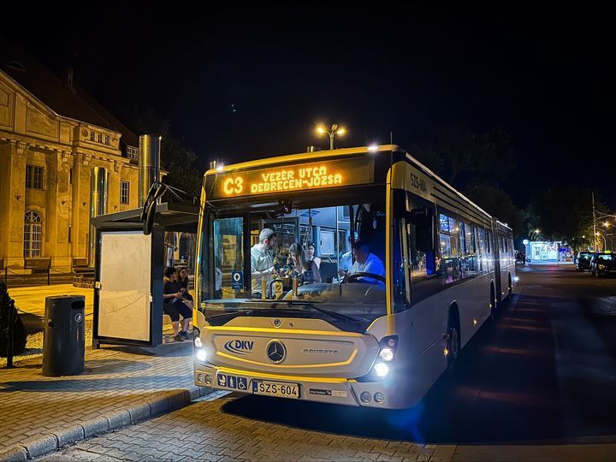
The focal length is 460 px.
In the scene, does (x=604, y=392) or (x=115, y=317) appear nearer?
(x=604, y=392)

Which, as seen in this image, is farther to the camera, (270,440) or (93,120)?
(93,120)

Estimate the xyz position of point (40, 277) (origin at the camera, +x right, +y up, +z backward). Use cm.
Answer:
(-1545, -270, -2642)

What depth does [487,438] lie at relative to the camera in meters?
4.57

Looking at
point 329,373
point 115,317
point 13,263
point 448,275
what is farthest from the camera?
point 13,263

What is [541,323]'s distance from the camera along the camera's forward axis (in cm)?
1209

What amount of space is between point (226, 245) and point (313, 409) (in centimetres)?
230

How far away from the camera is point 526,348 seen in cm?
904

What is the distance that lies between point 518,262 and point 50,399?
7341cm

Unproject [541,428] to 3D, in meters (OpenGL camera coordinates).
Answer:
(2.48, -2.09, -4.86)

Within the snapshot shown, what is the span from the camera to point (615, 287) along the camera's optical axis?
2314 cm

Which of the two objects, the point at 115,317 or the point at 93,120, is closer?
the point at 115,317

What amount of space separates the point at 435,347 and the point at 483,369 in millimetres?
2418

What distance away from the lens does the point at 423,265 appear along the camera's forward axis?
199 inches

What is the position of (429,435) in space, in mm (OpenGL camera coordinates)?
(1242, -2103, -4691)

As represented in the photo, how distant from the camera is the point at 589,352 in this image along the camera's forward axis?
8.50 meters

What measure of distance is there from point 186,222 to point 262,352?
476cm

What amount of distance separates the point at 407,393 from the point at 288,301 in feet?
4.91

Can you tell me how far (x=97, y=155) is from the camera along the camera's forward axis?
34.9 metres

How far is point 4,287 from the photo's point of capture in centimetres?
739

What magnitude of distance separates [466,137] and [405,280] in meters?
44.7

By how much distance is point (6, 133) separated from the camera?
29766 millimetres

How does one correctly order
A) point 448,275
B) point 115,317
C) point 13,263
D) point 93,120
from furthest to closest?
point 93,120 → point 13,263 → point 115,317 → point 448,275
